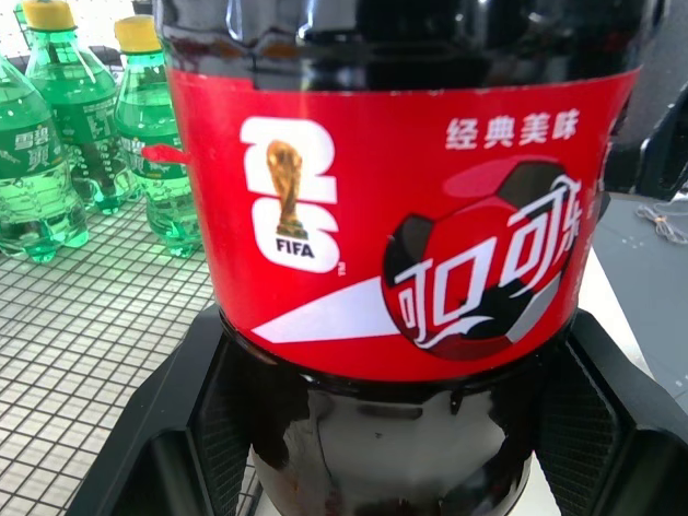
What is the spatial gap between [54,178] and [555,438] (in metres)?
0.345

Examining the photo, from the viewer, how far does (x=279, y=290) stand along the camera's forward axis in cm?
5.7

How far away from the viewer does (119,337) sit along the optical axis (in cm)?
27.6

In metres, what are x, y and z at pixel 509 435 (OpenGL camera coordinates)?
(0.026, -0.028, -0.068)

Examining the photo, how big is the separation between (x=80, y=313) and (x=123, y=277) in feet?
0.131

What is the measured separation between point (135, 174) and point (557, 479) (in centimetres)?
30.4

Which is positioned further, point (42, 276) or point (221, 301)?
point (42, 276)

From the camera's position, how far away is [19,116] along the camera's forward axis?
0.898 ft

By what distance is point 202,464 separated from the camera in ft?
0.200

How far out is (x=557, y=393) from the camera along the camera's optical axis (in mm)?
70

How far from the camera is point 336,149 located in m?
0.050

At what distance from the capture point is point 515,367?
6.1cm

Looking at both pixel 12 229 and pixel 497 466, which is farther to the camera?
pixel 12 229

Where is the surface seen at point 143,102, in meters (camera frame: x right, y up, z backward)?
(-0.125, 0.097, -0.267)

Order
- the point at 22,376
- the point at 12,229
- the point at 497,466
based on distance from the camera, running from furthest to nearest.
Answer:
the point at 12,229 → the point at 22,376 → the point at 497,466

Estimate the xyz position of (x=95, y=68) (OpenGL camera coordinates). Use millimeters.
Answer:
(-192, 147, -331)

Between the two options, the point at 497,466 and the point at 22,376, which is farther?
the point at 22,376

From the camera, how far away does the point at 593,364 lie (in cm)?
6.4

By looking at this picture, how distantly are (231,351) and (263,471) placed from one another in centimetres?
2.7

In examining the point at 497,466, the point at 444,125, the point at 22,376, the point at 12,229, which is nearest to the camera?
the point at 444,125

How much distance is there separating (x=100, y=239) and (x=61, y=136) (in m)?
0.085

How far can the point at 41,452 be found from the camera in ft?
0.707
